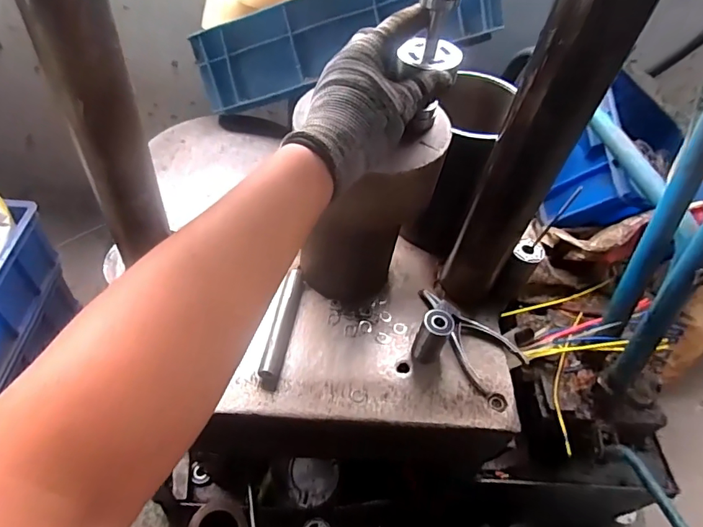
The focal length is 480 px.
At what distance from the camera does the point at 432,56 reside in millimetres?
411

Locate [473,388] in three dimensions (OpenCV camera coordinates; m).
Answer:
(0.131, 0.137, 0.537)

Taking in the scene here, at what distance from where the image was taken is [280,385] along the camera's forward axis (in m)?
0.511

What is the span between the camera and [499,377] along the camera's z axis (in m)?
0.548

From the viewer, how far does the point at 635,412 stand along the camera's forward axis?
64.9 centimetres

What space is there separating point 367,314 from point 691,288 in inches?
12.70

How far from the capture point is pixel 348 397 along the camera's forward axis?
51.0 centimetres

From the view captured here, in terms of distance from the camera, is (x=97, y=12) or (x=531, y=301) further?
(x=531, y=301)

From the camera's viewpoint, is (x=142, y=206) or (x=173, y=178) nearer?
(x=142, y=206)

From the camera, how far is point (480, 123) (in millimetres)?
616

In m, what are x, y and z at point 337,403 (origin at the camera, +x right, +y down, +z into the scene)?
(-0.016, 0.147, 0.505)

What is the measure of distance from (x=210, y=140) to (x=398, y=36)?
415 mm

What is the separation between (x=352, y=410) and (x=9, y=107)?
1.060 metres

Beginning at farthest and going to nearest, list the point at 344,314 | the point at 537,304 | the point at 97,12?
the point at 537,304, the point at 344,314, the point at 97,12

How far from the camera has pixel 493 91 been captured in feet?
1.942

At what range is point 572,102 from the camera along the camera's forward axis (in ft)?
1.324

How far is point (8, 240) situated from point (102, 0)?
612 millimetres

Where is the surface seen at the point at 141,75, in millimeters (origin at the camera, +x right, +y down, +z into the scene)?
(-451, -404, 996)

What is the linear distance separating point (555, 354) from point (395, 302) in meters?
0.232

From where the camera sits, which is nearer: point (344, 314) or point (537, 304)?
point (344, 314)

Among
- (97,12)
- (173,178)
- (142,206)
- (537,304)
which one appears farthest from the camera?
(537,304)

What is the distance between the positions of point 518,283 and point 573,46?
0.979 feet

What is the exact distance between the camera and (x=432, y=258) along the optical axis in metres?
0.645
